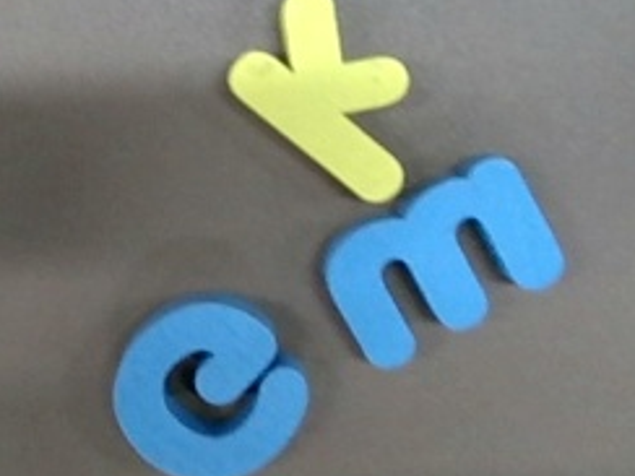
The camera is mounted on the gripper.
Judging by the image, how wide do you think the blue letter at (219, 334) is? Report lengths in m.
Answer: 0.030 m
